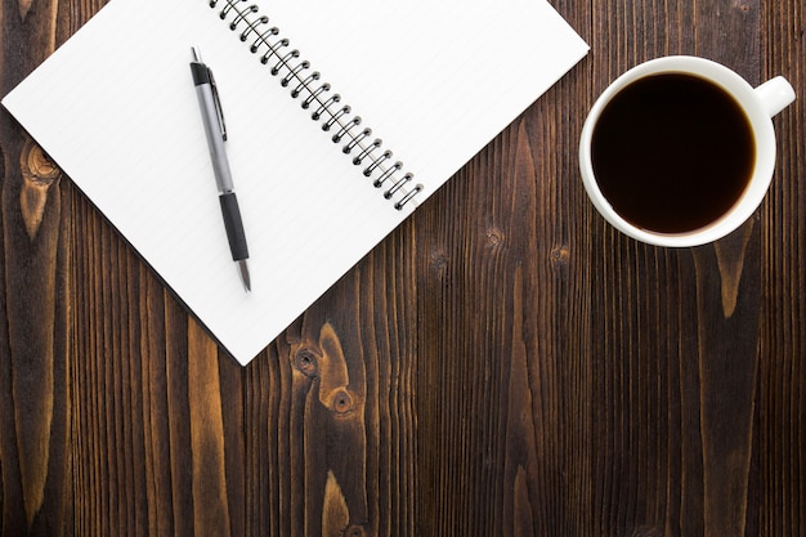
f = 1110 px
- Give me the range from the camera to the white ceramic mug. Use a full sentence.
- The white ceramic mug has a depth from the camera of 594 mm.
- Say the depth of the pen clip. Use a full sentence.
- The distance between the lens and the pen clip is 640 mm.
- So how far is the black pen grip seen at (233, 226) from the silver pen seen at (222, 162)? Use a full sentence.
- The segment joining the black pen grip seen at (233, 226) and the silver pen seen at (222, 162) has a length of 37 mm.
- Please tell me the depth of the black pen grip as seen from the camera. Tell me briefly.
- The depth of the black pen grip is 632 mm.
- How far into the scene is the silver pen seen at (222, 162), counting from the camera? Use a full sentence.
- The estimated depth of the silver pen seen at (222, 162) from the camera is 633 mm.
- For this image, determine the depth of pixel (742, 446). Tell me briefly.
- The distance between the lens and pixel (742, 446) is 657 mm.
- Work out how far pixel (17, 17) is from the camera's viewpoint. Tell me briefly.
- From the lens, pixel (17, 17) is about 648 mm away.
- depth from camera for pixel (527, 63)
Use a full sentence.
- The distance from the camera to pixel (527, 63) comes out to 641 mm.
